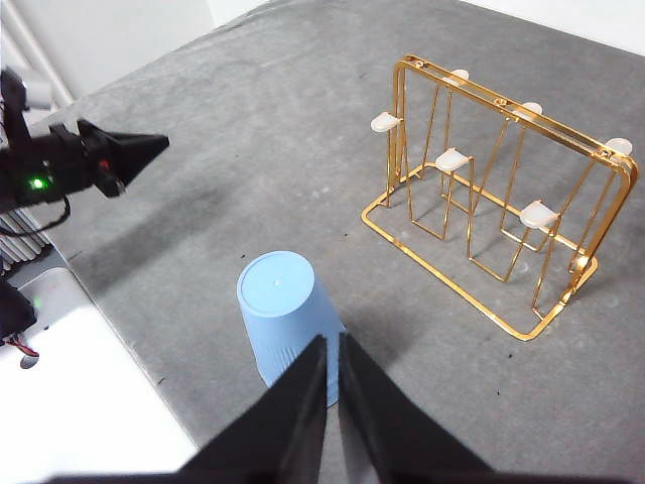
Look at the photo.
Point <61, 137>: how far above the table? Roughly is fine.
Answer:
17cm
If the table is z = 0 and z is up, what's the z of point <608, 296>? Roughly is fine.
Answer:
0cm
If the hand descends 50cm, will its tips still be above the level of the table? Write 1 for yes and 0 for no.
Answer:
0
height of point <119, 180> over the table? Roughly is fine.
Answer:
11cm
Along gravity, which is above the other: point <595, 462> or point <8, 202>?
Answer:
Point <8, 202>
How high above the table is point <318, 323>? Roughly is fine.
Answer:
11cm
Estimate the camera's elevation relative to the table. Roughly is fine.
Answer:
41cm
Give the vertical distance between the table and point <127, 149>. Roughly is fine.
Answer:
13cm
